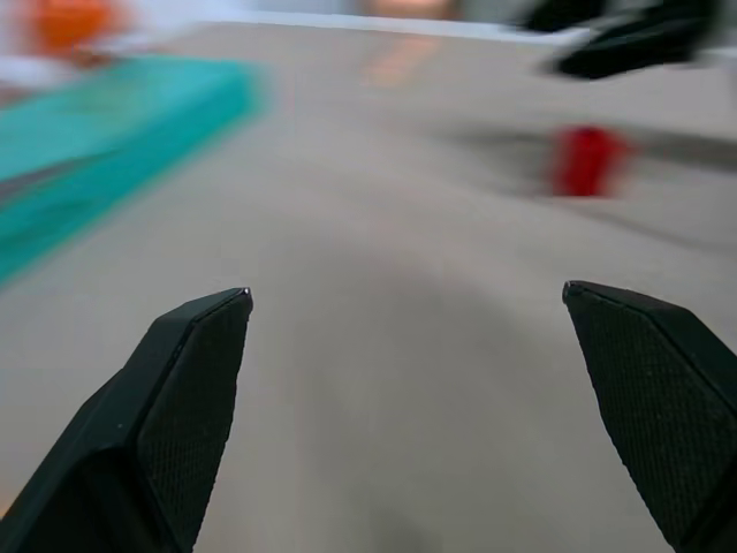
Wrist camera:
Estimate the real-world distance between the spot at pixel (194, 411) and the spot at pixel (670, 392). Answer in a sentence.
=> That's roughly 7.2 centimeters.
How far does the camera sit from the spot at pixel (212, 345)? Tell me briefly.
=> Roughly 7.8 centimeters.
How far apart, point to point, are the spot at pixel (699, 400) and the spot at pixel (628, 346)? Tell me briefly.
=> Around 1.7 centimeters.
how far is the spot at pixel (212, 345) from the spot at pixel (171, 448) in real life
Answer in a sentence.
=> That's roughly 2.0 centimeters.
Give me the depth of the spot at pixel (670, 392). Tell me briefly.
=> 6.7 centimeters from the camera.
